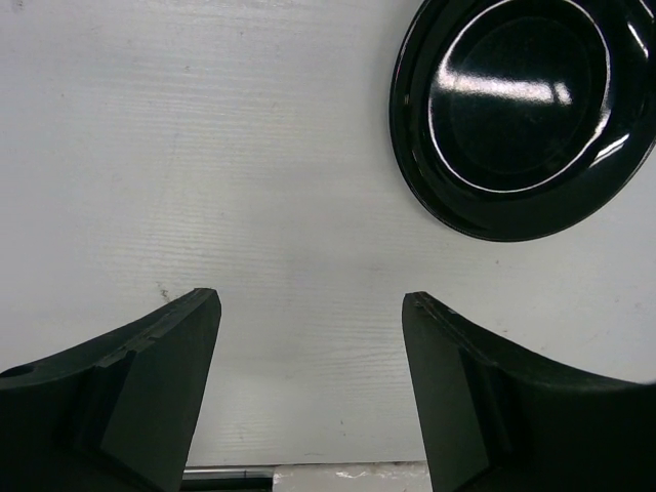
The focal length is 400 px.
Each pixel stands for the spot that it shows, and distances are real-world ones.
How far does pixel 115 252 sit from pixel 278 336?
0.107 meters

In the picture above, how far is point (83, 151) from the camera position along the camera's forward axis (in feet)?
0.656

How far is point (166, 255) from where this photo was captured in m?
0.225

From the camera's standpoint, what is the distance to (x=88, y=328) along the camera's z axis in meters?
0.238

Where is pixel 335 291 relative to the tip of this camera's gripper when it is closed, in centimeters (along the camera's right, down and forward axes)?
(1.3, 0.7, 9.5)

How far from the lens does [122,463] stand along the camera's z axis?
80mm

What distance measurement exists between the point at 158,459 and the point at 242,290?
0.474ft

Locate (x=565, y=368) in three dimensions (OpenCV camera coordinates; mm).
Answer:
(47, 23, 77)

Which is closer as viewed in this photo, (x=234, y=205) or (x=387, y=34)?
(x=387, y=34)

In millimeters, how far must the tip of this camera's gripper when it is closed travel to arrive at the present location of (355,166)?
95

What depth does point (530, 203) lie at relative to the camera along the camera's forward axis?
0.221 m

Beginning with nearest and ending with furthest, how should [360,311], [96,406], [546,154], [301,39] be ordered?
[96,406] → [301,39] → [546,154] → [360,311]

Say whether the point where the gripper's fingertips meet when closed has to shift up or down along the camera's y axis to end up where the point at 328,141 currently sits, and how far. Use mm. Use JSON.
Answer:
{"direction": "up", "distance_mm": 75}

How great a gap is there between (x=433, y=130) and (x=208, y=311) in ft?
0.469

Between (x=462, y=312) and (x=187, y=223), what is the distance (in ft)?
0.585

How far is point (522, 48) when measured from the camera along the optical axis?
199 mm

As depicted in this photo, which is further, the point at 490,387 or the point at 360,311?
the point at 360,311

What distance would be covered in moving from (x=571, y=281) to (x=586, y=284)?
12 millimetres

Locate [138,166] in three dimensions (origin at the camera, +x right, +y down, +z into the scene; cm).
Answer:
(-9.6, -4.4, 20.5)

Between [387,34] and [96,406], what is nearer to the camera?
[96,406]

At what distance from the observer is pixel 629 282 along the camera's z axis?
264mm

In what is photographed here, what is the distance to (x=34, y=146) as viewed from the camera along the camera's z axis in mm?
197

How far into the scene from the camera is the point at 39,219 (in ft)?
0.692

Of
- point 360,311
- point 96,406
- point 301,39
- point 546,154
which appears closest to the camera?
point 96,406

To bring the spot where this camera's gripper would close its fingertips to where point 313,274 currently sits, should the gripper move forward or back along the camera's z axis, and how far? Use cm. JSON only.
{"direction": "forward", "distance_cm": 8.9}

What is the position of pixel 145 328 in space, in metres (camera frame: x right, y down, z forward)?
(-0.045, 0.019, 0.100)

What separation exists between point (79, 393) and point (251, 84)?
0.168 metres
